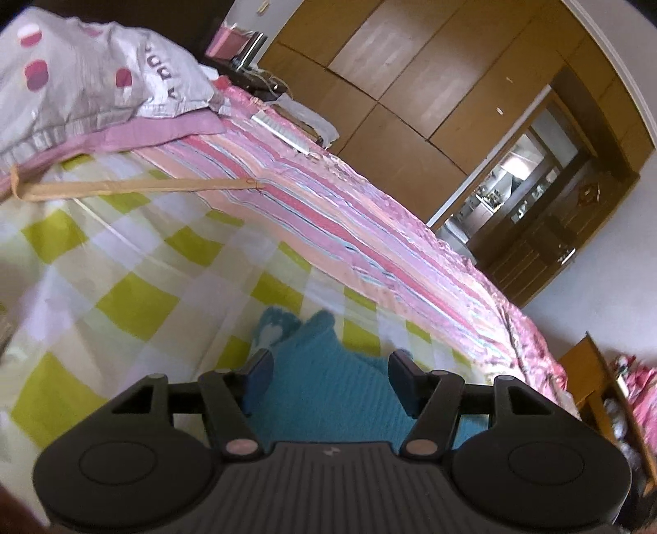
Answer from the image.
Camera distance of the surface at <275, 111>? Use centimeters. Its depth is about 96.6 cm.
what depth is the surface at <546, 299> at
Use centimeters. Close to 205.6 cm.
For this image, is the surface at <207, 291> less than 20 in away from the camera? yes
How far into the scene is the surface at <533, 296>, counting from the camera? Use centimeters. The surface at <533, 296> sits about 212.1 cm away.
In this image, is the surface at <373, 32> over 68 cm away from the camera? yes
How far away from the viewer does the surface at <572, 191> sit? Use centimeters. Somewhere near 214.5 cm.
